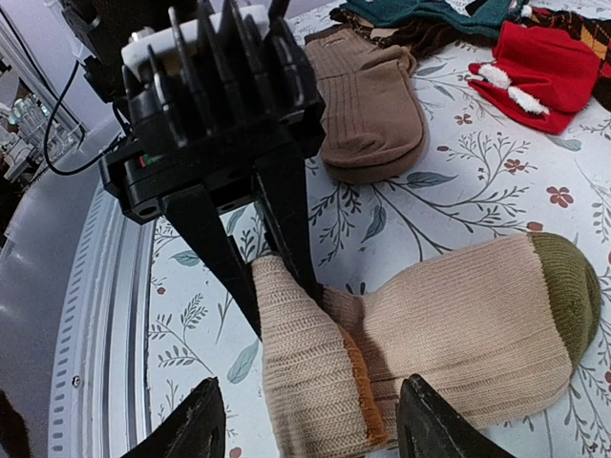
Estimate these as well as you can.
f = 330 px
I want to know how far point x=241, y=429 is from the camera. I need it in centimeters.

Point x=241, y=429 sits about 14.1 cm away.

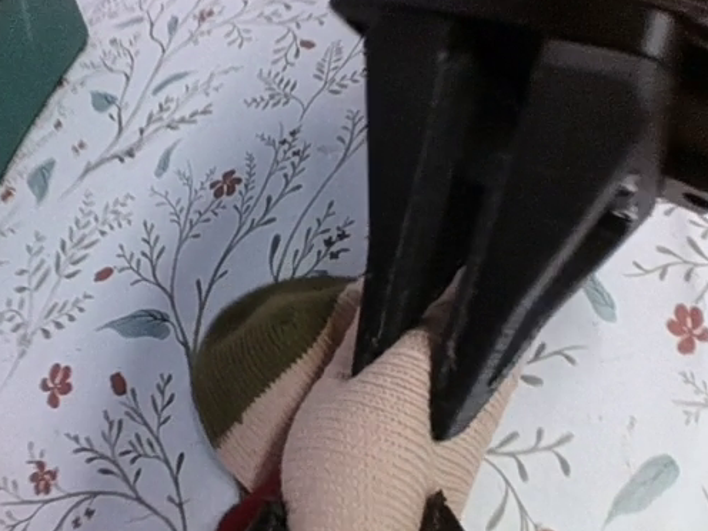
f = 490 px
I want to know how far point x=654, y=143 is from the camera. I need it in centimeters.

Point x=654, y=143 sits about 7.0 cm away.

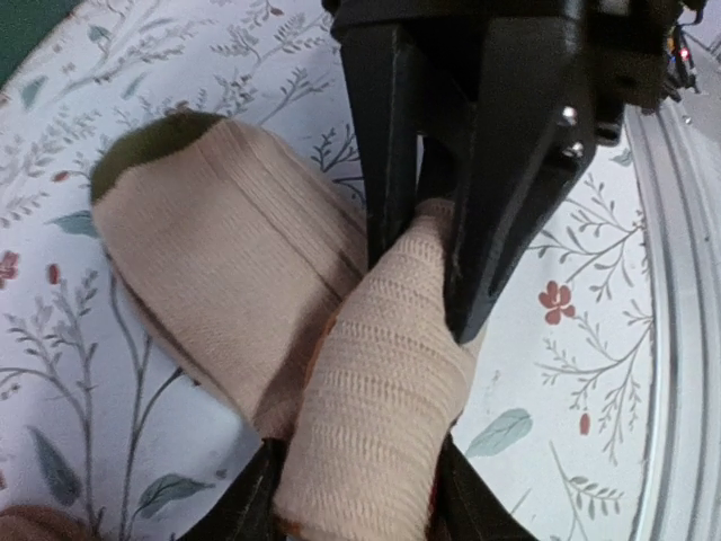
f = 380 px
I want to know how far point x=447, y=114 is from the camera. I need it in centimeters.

Point x=447, y=114 sits about 11.4 cm away.

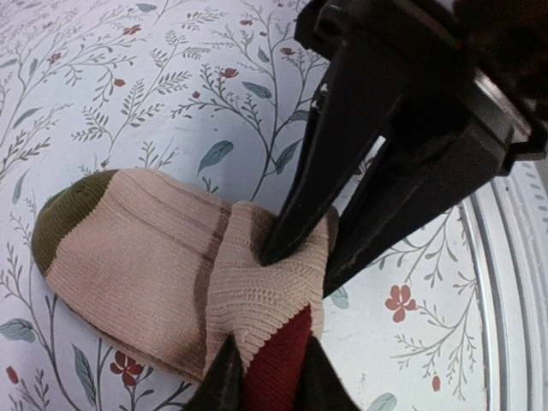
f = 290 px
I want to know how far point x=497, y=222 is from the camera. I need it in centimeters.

Point x=497, y=222 sits about 16.3 cm away.

